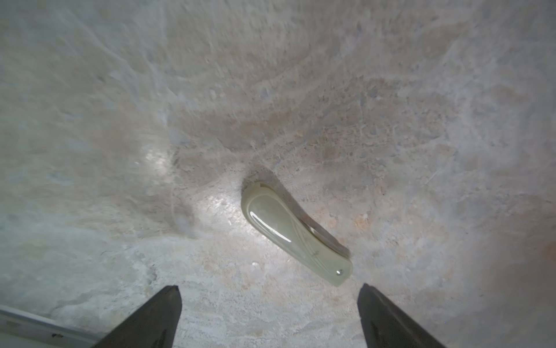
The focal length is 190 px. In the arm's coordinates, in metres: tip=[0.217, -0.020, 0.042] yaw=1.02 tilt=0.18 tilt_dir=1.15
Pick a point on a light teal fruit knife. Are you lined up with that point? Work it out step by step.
Light teal fruit knife: at (267, 213)
Where the gripper would land: (262, 244)
Error right in the picture ≈ 0.002 m
Error up in the picture ≈ 0.025 m
Picture right, in the arm's axes = (cos(yaw), sin(yaw)) = (cos(1.02), sin(1.02)) = (0.523, 0.852)
Picture up, in the arm's axes = (-sin(yaw), cos(yaw)) = (-0.852, 0.523)
Move = error right · picture right + error up · picture up = 0.002 · (0.523, 0.852) + 0.025 · (-0.852, 0.523) = (-0.020, 0.015) m
Target = tip + move = (0.217, -0.020) + (-0.020, 0.015) = (0.197, -0.005) m
Length of the move = √((-0.020)² + 0.015²) = 0.025 m
Lined up (within 0.02 m)? 0.025 ≥ 0.02, so no
